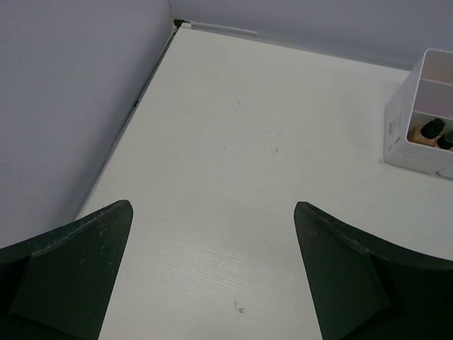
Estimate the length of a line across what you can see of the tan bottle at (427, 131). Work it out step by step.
Actual size ≈ 3.5 cm
Opposite edges: (417, 126), (437, 136)
Apparent size = √((437 - 417)² + (136 - 126)²) = 22 px
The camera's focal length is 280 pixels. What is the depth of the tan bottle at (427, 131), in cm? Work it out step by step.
Distance = focal length × actual size / apparent size = 280 × 3.5 / 22 = 44.5 cm
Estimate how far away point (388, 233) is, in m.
0.430
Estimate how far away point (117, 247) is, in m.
0.129
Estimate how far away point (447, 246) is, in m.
0.420
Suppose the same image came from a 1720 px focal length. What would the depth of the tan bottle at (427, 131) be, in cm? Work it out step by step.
Distance = focal length × actual size / apparent size = 1720 × 3.5 / 22 = 273.6 cm
